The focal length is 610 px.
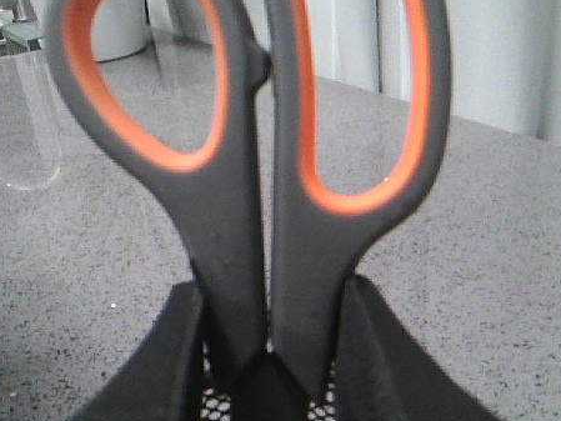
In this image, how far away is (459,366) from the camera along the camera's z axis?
0.978 ft

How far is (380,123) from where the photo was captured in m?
0.578

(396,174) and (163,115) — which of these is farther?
(163,115)

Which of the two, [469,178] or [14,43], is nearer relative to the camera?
[469,178]

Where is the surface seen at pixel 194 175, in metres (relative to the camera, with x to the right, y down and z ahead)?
(-0.014, -0.006, 0.101)

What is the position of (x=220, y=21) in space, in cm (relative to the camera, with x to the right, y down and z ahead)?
(-1.0, -3.0, 9.5)

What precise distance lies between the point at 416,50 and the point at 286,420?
7.1 cm

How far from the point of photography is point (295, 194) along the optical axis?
10.3cm

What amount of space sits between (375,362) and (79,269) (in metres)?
0.347

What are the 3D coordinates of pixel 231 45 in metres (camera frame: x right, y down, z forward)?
(-0.008, -0.026, 0.096)

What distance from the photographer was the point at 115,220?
1.493 feet

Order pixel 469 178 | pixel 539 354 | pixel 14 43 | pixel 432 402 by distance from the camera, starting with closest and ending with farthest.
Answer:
pixel 432 402, pixel 539 354, pixel 469 178, pixel 14 43

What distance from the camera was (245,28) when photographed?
9.6 cm

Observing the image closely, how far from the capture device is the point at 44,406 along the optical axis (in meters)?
0.299

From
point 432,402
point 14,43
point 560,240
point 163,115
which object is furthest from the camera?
point 14,43

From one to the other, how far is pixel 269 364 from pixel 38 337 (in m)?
0.269

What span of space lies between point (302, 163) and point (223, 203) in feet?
0.049

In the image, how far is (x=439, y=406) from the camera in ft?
0.247

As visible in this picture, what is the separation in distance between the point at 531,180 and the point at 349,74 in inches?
11.19

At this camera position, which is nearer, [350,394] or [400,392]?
[400,392]

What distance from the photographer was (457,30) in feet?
1.769

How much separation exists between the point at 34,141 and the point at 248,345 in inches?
22.41

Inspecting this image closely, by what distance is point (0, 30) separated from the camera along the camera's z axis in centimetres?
123.2
